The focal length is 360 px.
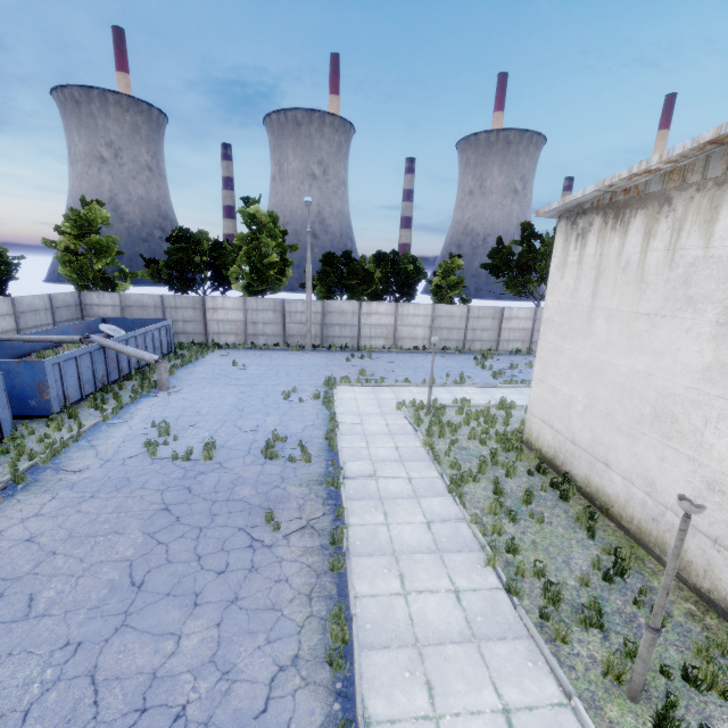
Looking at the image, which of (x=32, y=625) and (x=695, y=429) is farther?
(x=695, y=429)

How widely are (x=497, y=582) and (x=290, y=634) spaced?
4.11 metres

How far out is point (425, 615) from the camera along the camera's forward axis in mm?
6547

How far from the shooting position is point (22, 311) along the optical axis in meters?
21.0

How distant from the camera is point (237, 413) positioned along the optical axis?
15188mm

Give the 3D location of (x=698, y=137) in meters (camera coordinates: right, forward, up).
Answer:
(6.20, 6.73, 4.20)

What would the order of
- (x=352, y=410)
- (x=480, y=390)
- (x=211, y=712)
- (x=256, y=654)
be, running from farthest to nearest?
(x=480, y=390) → (x=352, y=410) → (x=256, y=654) → (x=211, y=712)

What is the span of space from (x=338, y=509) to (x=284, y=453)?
3.60 m

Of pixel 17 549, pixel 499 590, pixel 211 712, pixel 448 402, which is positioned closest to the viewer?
pixel 211 712

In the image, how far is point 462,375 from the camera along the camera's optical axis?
21766 millimetres

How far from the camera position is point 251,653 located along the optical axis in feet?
19.0

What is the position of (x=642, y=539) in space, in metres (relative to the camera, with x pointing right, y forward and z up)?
(6.47, 8.47, -4.09)

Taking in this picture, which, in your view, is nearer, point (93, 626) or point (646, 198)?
point (93, 626)

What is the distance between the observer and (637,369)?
28.4 feet

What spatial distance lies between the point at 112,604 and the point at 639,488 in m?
11.2

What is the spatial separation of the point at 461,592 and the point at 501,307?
84.4ft

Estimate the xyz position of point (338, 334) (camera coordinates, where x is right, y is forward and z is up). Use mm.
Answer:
(-2016, 28672, 2285)

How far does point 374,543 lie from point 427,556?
3.89 ft

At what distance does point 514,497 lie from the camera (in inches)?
402

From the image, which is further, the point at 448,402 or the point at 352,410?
the point at 448,402

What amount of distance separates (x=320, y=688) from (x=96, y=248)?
106 feet

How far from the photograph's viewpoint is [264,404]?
53.6 feet

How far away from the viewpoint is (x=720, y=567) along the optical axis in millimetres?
6805
